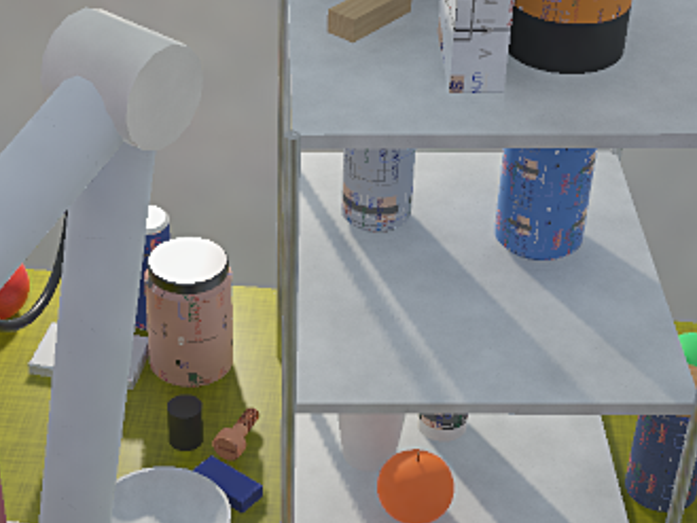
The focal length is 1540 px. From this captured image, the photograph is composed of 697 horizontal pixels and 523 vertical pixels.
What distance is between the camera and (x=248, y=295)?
172.7 centimetres

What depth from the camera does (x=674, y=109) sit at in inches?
43.16

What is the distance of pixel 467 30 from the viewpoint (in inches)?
42.42

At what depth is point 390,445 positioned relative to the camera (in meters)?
1.471

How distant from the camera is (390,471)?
4.617 ft

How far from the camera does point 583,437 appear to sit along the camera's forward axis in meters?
1.540

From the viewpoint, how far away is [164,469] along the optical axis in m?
1.455

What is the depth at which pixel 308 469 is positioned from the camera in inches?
58.55

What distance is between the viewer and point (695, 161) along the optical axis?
1.929m
